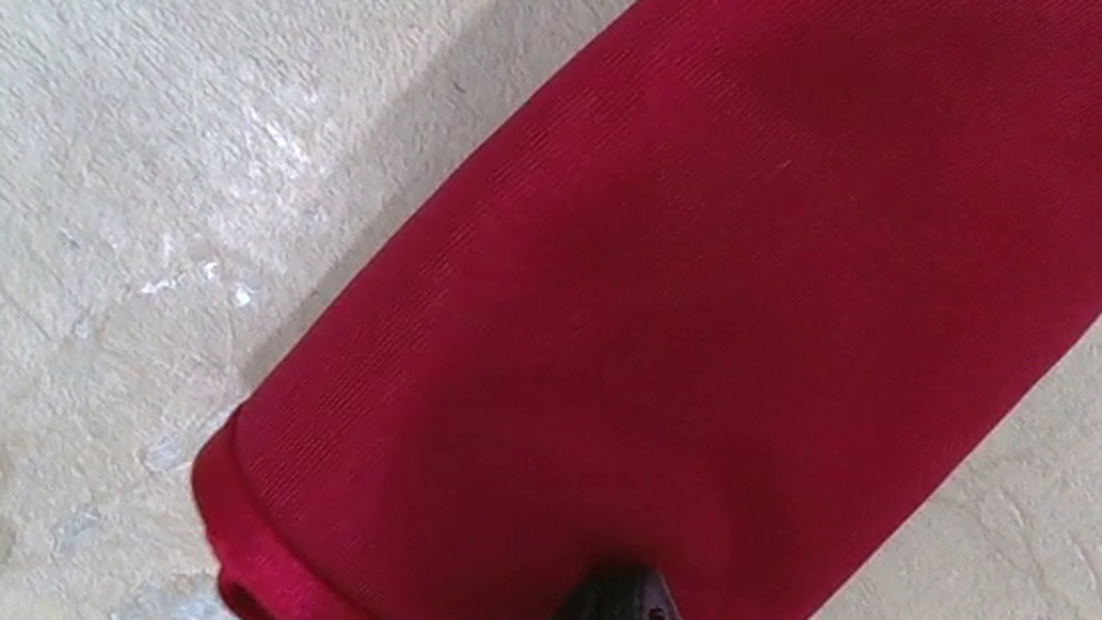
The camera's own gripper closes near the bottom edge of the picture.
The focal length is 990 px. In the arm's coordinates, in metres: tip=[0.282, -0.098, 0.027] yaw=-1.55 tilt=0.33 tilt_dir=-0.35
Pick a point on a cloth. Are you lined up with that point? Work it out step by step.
Cloth: pixel (776, 245)
Going straight down, the gripper lands at: (613, 522)
Error right in the image ≈ 0.019 m
Error up in the image ≈ 0.057 m
Image right, in the arm's axes = (cos(yaw), sin(yaw)) = (cos(-1.55), sin(-1.55)) = (0.021, -1.000)
Image up, in the arm's axes = (-sin(yaw), cos(yaw)) = (1.000, 0.021)
Move = error right × image right + error up × image up = 0.019 × (0.021, -1.000) + 0.057 × (1.000, 0.021) = (0.057, -0.018) m
Goal = tip + move = (0.282, -0.098) + (0.057, -0.018) = (0.339, -0.116) m
Distance to move = √(0.057² + (-0.018)²) = 0.060 m
Lined up (within 0.02 m)? 0.060 ≥ 0.02, so no
